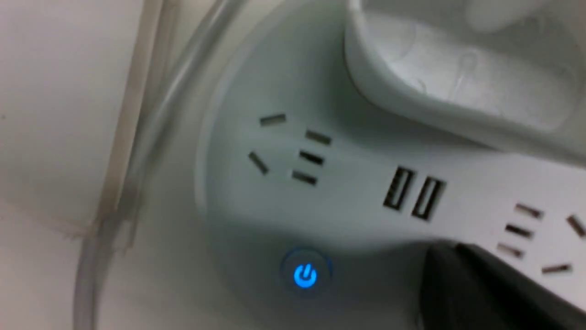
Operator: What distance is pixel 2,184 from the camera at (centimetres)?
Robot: about 12 cm
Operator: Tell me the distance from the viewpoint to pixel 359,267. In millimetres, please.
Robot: about 125 mm
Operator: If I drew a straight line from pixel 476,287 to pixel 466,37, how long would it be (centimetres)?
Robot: about 7 cm
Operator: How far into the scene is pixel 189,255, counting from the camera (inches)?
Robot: about 6 in
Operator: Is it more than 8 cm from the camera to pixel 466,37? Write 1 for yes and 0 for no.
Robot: 1
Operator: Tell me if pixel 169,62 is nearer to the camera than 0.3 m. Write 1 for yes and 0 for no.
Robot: 1
